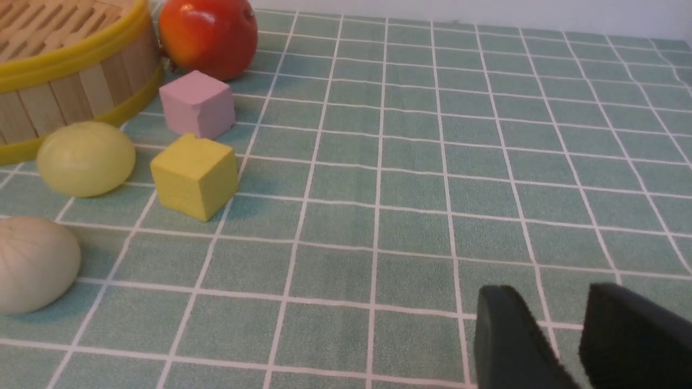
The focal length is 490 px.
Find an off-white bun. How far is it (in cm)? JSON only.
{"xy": [39, 245], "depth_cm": 23.9}
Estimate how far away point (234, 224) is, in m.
0.300
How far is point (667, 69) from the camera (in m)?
0.483
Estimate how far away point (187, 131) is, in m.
0.353
